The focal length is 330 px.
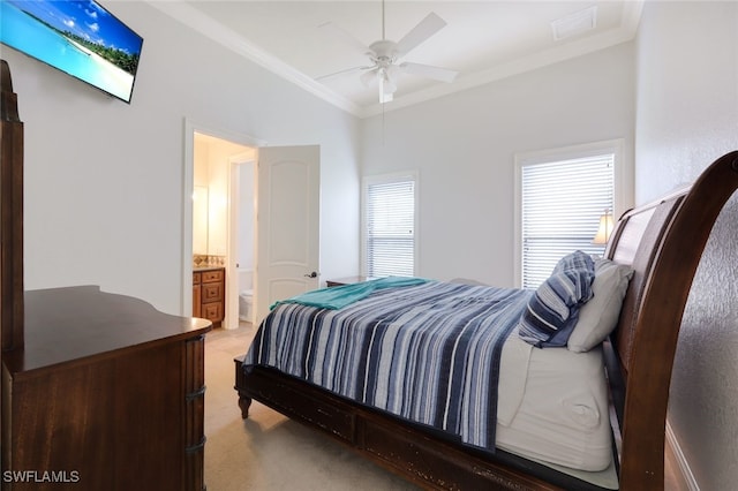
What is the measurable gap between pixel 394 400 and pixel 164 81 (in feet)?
10.3

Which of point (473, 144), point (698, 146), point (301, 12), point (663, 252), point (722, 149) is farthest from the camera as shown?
point (473, 144)

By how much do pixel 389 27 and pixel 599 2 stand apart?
1.83 meters

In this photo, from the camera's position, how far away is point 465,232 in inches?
163

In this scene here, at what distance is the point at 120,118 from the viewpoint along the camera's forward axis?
8.36ft

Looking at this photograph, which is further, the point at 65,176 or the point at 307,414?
the point at 65,176

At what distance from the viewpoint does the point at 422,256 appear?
4.54 metres

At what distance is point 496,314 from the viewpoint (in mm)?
1834

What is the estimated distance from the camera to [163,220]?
2.84 m

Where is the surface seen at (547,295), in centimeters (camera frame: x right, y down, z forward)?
(76, 21, 138)

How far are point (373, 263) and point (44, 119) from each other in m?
3.88

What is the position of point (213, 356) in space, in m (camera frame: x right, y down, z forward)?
(-1.62, 1.16, 3.40)

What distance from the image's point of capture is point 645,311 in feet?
3.05

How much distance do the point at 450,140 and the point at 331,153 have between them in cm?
166

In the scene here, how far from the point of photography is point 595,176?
3.37 meters

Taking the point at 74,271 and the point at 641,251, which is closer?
the point at 641,251

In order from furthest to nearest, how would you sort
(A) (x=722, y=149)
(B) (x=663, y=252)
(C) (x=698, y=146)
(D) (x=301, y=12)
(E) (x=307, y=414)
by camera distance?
(D) (x=301, y=12)
(E) (x=307, y=414)
(C) (x=698, y=146)
(A) (x=722, y=149)
(B) (x=663, y=252)

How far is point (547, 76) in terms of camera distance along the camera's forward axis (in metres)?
3.60

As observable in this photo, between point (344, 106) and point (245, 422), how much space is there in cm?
425

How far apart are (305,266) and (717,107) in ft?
10.8

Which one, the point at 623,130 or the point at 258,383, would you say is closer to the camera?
the point at 258,383

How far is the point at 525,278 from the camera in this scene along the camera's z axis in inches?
148

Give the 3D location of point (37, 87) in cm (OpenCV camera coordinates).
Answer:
(-216, -103, 212)
